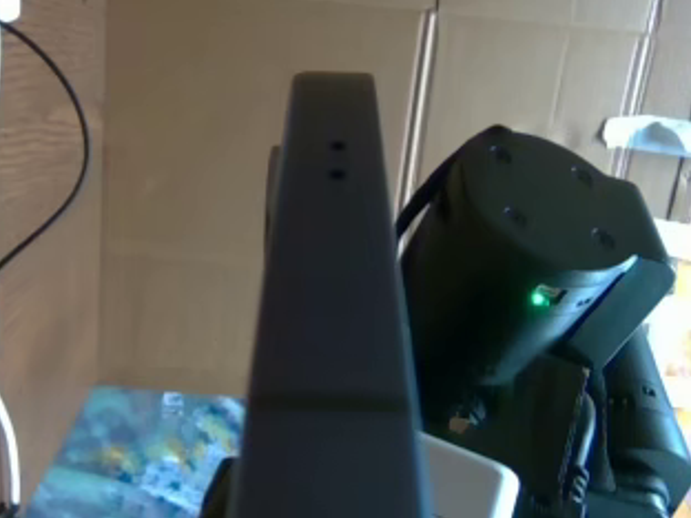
Input: The spot at (494, 266) is how far from the camera in inches? Number only.
Output: 8.0
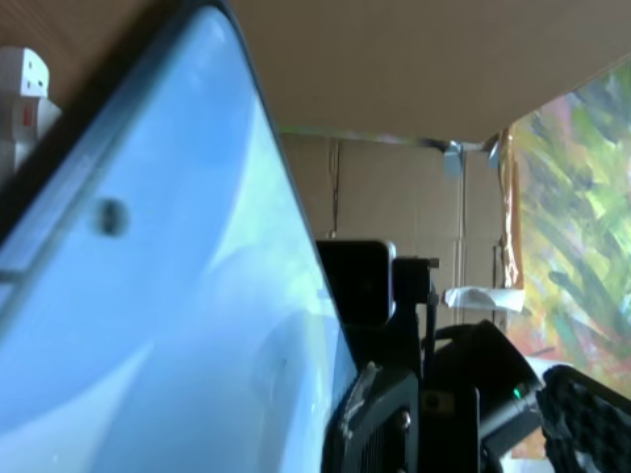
Input: The spot at (626, 275) is how far from the camera in inches? Number only.
Output: 41.5
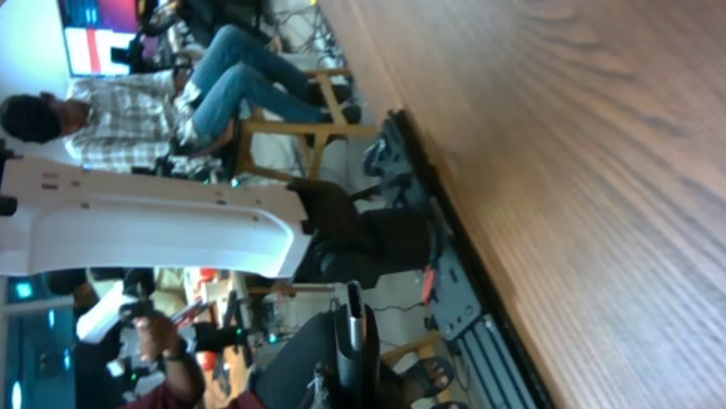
Input: The spot at (356, 338) is how far from the camera in inches? Number only.
Output: 3.4
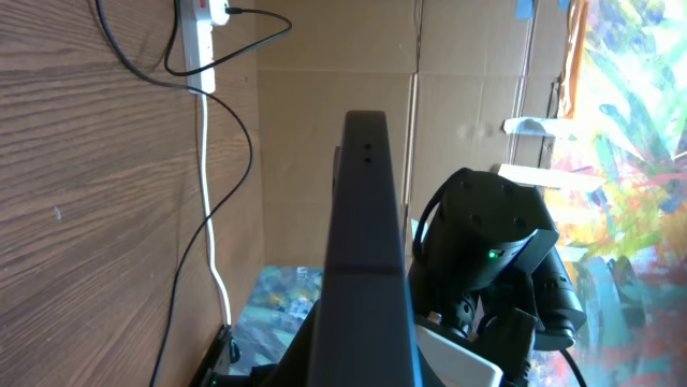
Input: The spot at (647, 186) is how far from the camera in inches? Number only.
Output: 42.1
